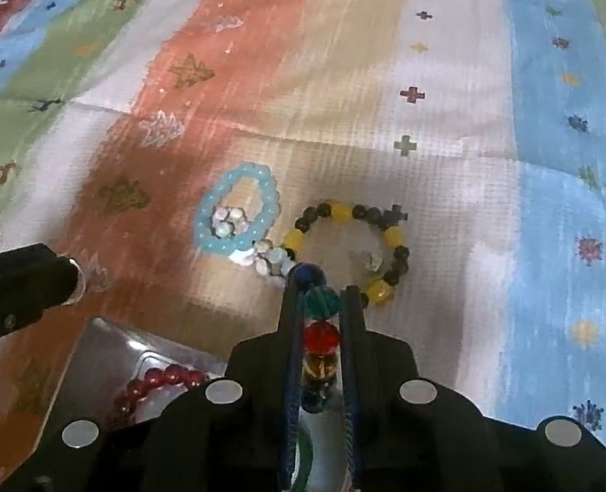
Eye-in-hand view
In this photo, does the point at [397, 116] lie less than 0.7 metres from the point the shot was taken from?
yes

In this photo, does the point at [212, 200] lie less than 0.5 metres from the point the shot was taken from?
yes

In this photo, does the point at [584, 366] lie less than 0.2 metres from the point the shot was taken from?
no

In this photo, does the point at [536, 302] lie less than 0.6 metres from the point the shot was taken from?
yes

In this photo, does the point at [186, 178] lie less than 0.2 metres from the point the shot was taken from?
no

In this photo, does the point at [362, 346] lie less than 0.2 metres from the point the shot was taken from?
yes

